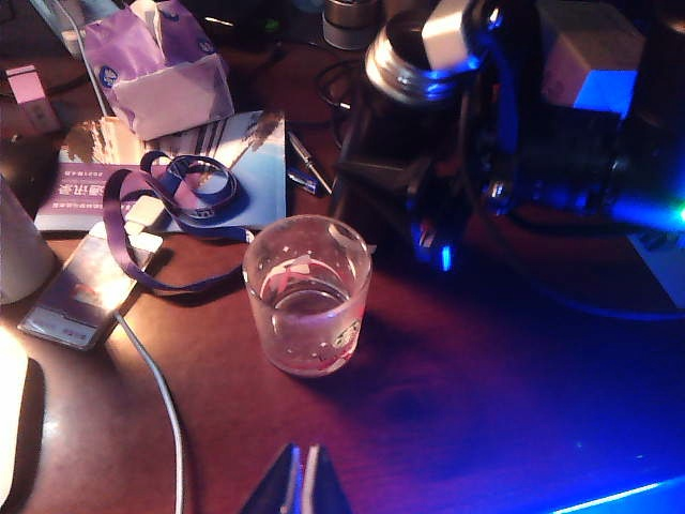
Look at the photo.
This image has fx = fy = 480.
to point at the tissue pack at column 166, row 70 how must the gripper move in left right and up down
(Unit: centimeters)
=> Shift 15.5 centimetres left and 1.7 centimetres up.
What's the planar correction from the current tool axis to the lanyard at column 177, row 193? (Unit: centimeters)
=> Go 14.7 centimetres left and 7.8 centimetres down.
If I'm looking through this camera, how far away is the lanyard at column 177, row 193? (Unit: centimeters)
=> Around 42.7 centimetres.
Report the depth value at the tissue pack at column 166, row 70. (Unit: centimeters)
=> 42.4 centimetres, roughly.
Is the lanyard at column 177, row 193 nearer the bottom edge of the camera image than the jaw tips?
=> No.
